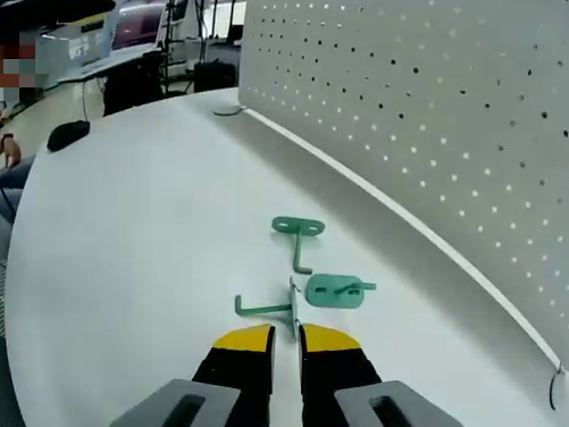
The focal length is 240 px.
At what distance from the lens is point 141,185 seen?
23.5 cm

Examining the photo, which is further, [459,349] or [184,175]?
[184,175]

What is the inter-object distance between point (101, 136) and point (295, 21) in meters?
0.366

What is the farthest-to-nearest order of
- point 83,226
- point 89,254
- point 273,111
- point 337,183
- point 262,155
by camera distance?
1. point 273,111
2. point 262,155
3. point 337,183
4. point 83,226
5. point 89,254

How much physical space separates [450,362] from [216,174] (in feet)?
0.972

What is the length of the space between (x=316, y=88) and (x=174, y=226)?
23.5 cm

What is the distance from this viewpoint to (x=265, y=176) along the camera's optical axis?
0.272 metres

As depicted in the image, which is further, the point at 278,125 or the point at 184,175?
the point at 278,125

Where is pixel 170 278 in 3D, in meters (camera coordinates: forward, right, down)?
(0.161, -0.085, 0.049)

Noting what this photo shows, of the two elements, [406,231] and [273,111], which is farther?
[273,111]

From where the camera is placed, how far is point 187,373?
0.114 meters

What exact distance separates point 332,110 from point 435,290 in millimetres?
231

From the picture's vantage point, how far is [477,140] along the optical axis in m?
0.153

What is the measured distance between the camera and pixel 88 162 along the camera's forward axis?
257 millimetres

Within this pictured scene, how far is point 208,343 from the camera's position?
131mm

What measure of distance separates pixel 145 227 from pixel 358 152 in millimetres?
242

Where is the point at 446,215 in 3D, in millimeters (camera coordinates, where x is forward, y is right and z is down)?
(204, 165, 2)

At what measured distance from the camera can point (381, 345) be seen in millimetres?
141

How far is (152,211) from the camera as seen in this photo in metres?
0.208

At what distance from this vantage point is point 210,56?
7.562ft

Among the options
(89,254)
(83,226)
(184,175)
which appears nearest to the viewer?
(89,254)

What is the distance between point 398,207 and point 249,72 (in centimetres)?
33.1

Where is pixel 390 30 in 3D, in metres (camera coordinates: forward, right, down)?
(0.169, 0.104, -0.182)
